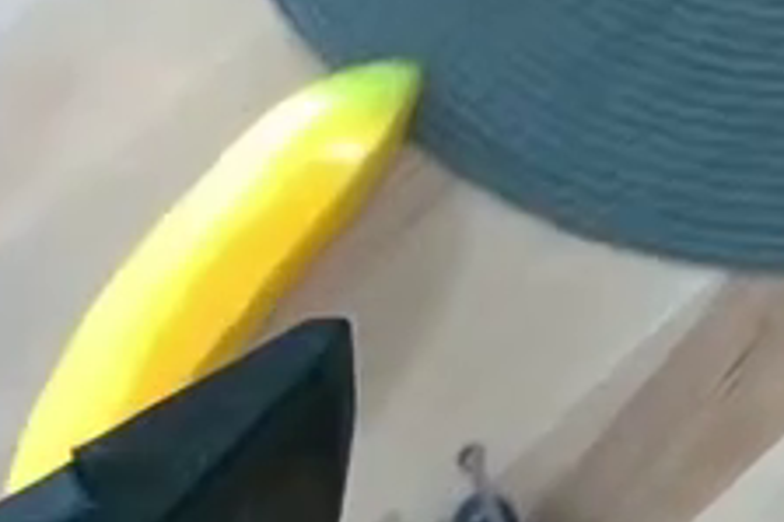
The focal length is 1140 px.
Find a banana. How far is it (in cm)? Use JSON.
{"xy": [218, 261], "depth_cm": 27.1}
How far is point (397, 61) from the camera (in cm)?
30.6
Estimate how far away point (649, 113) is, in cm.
31.2
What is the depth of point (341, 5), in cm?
31.1
